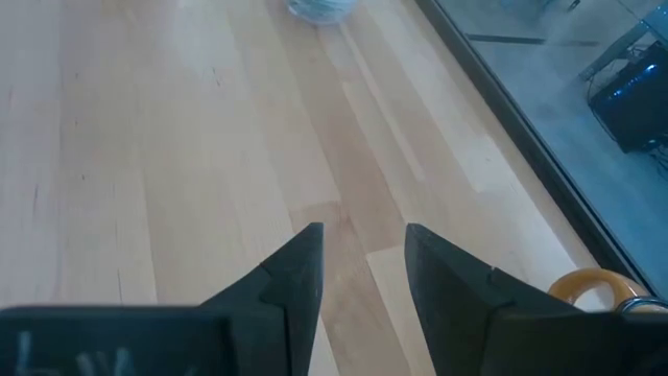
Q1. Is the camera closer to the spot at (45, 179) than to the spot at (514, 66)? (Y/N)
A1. Y

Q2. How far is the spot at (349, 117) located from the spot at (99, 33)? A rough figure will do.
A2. 23 centimeters

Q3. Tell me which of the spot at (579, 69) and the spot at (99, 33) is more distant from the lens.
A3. The spot at (579, 69)

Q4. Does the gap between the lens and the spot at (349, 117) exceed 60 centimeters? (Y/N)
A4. N

